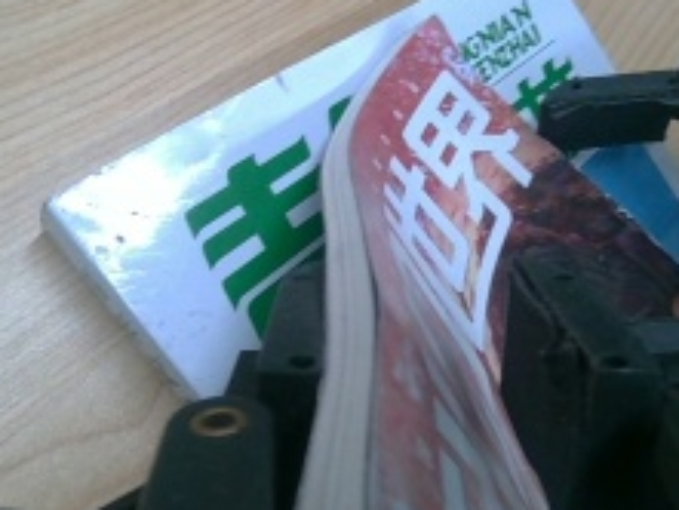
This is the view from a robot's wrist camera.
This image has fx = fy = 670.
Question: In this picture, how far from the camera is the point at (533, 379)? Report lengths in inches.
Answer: About 3.4 in from the camera.

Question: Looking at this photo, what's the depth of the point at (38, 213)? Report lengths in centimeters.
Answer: I'd estimate 14.8 cm.

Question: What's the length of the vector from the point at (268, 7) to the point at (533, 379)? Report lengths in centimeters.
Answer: roughly 15.2 cm

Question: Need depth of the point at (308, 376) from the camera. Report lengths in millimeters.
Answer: The point at (308, 376) sits about 77 mm away.

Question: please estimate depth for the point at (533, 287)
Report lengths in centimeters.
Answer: The camera is 9.2 cm from the point at (533, 287).

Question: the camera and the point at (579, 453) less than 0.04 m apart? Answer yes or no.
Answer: No.

